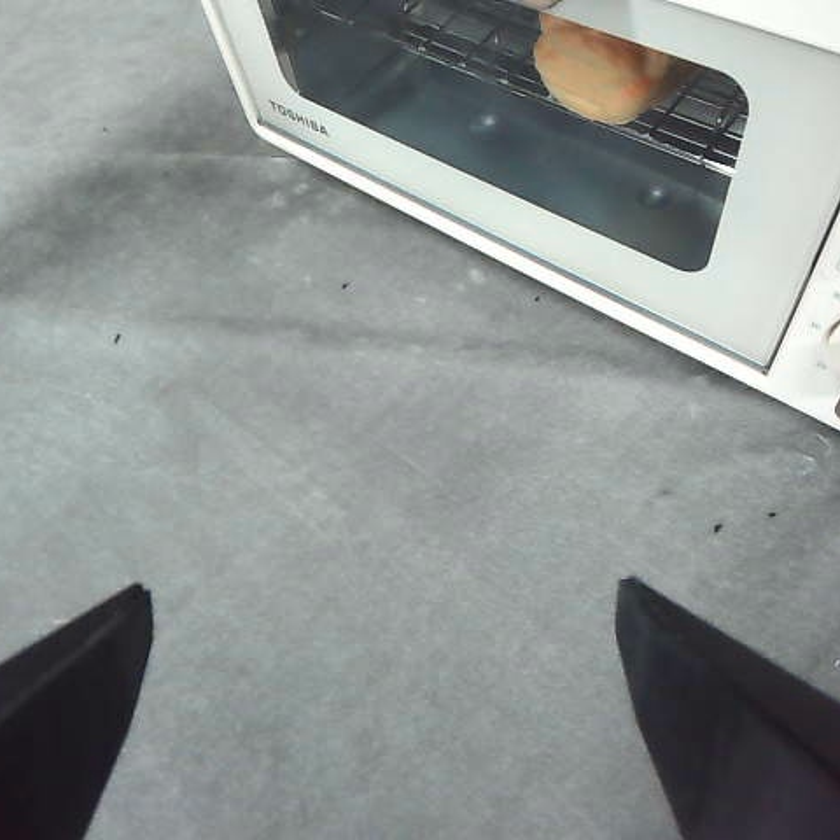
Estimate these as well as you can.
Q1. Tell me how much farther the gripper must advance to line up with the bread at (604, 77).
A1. 0.203 meters

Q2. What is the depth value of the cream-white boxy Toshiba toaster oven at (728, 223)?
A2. 0.267 meters

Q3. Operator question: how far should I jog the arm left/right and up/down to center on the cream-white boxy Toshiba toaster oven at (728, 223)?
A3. 0.116 meters to the right, 0.037 meters up

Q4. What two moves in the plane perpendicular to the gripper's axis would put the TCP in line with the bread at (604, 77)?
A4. 0.078 meters to the right, 0.083 meters up

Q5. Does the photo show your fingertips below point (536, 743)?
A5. no

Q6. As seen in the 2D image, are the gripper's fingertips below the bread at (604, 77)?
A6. yes

